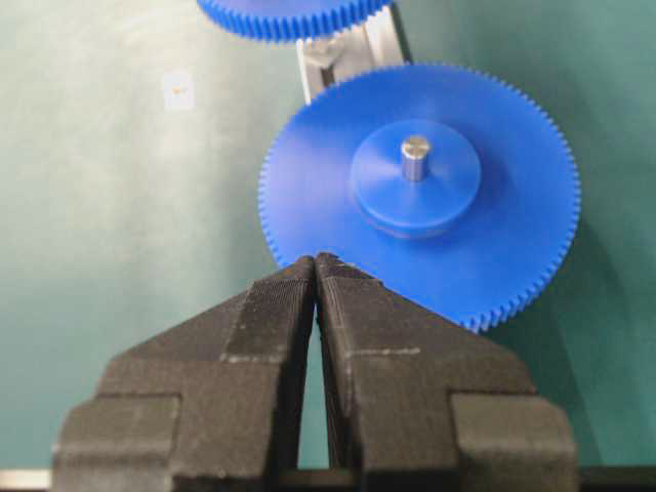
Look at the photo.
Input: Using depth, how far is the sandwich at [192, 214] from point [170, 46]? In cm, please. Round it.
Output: I don't see the sandwich anywhere in the frame.
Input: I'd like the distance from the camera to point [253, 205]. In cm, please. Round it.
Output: approximately 38 cm
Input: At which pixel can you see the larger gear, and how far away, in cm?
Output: [420, 196], 30 cm
